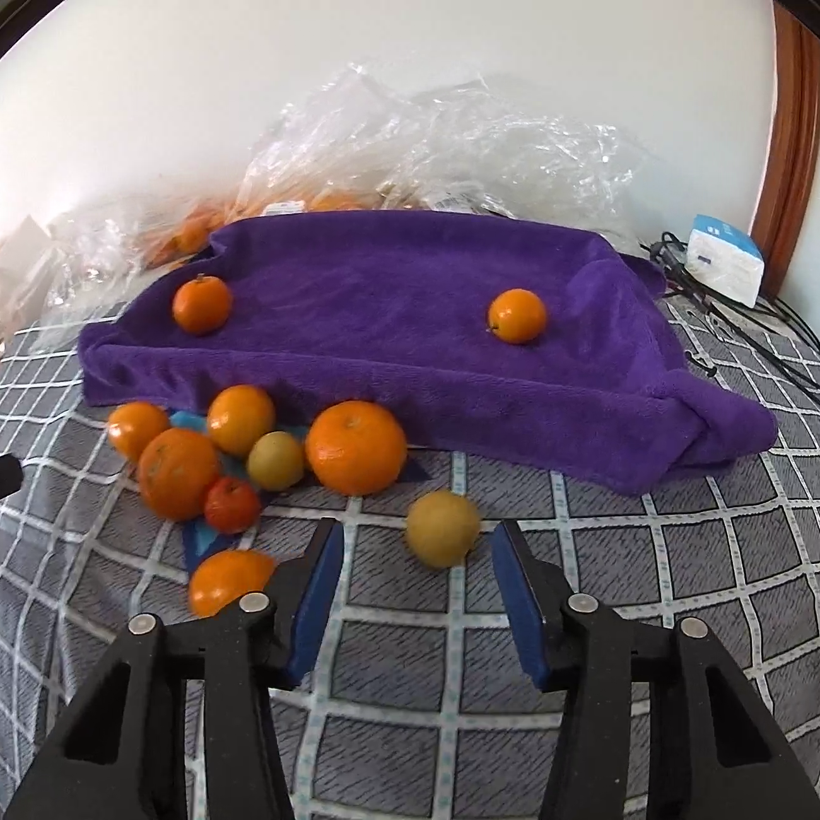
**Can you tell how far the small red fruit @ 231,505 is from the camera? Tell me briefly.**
It's roughly 13.6 centimeters from the lens.

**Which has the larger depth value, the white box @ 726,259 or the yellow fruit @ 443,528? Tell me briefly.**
The white box is further.

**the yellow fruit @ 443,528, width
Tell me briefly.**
Around 2.5 centimeters across.

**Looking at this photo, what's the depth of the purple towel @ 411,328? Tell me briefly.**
The camera is 22.5 centimeters from the purple towel @ 411,328.

